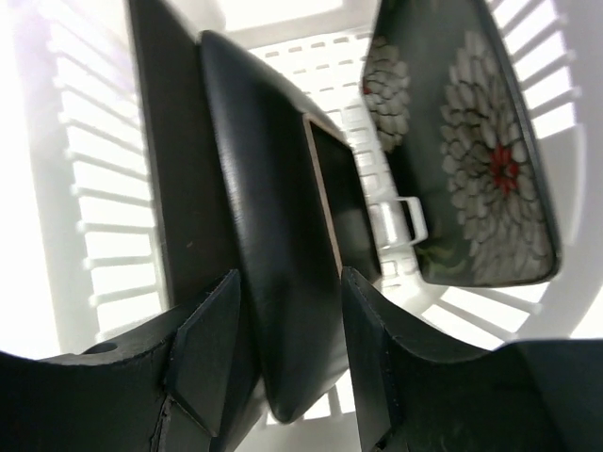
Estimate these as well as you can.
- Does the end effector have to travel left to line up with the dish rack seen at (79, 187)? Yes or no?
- Yes
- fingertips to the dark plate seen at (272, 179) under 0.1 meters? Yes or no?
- Yes
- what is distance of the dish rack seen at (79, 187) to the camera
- From where the picture was taken, the dish rack seen at (79, 187) is about 0.219 meters away.
